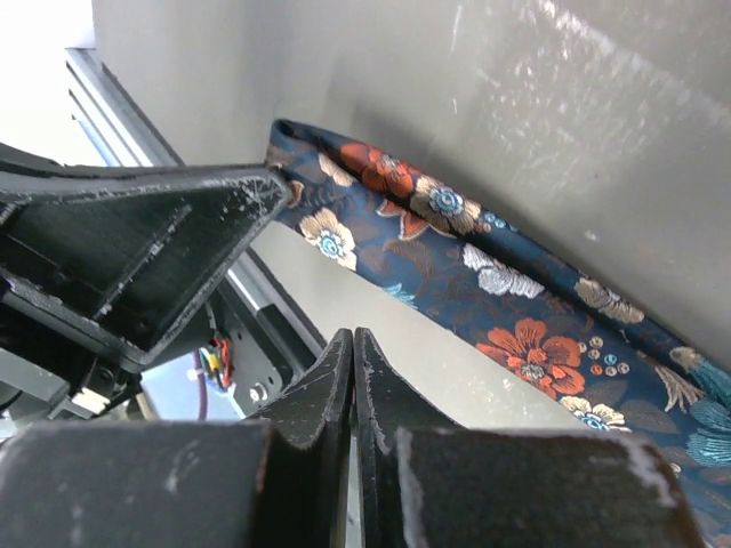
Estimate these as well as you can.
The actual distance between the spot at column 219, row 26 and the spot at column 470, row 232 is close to 185 millimeters.
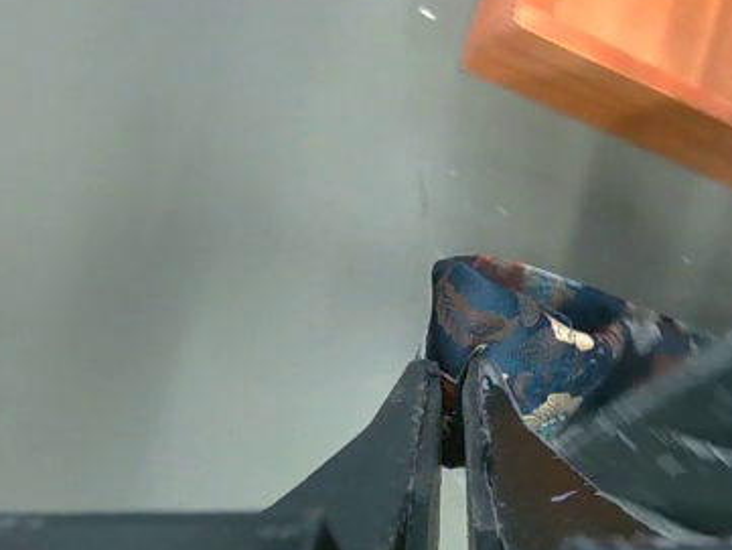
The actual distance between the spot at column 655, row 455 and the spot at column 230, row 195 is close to 145 millimeters.
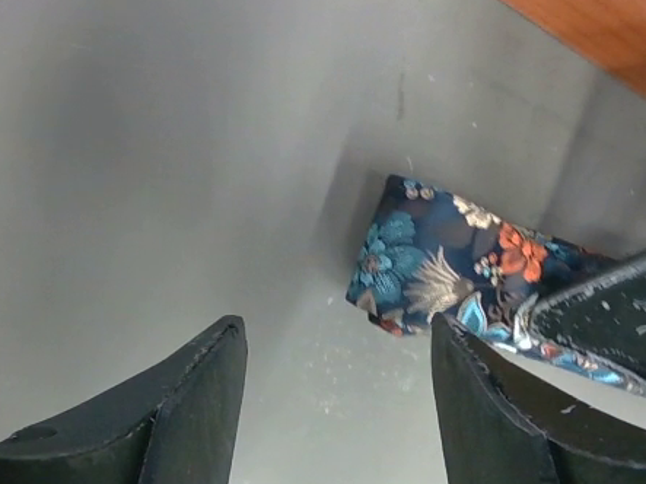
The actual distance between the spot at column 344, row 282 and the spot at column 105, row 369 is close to 80 millimeters.
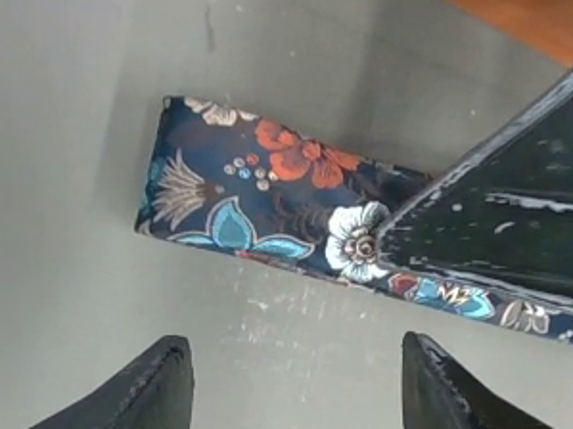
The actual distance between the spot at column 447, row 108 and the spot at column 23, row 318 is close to 162 millimeters.
